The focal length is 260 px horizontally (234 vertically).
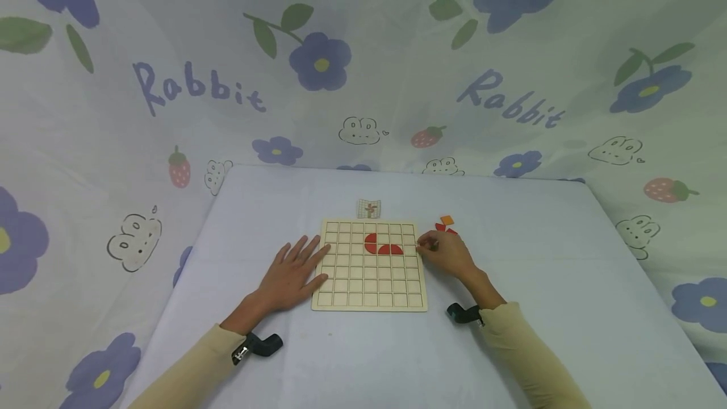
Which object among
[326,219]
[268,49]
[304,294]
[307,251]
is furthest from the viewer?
[326,219]

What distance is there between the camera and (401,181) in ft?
2.341

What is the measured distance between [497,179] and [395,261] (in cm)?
41.9

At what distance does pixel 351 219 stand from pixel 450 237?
22.9 cm

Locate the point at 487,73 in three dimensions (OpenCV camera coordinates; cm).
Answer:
(20.8, -25.7, 46.6)

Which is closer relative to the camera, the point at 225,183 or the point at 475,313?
the point at 475,313

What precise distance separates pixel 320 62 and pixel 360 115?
136 millimetres

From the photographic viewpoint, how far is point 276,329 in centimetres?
46.6

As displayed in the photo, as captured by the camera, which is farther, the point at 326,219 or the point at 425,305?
the point at 326,219

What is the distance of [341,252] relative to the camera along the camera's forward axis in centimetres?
56.4

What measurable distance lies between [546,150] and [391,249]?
474mm

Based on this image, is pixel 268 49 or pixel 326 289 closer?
pixel 268 49

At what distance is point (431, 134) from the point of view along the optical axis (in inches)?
23.63

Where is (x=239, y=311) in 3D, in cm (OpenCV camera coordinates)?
(-21.1, 19.2, 42.5)

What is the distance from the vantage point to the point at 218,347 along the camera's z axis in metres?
0.388

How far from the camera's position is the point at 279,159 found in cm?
67.4

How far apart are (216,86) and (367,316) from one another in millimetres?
562

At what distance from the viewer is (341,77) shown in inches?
18.88

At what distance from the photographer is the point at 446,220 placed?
638 mm

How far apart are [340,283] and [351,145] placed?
35.1 centimetres

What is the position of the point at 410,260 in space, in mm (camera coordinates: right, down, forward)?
(86, 134, 562)

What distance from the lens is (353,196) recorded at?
2.162ft

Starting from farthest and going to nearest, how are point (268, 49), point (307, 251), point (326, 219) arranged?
point (326, 219) → point (307, 251) → point (268, 49)
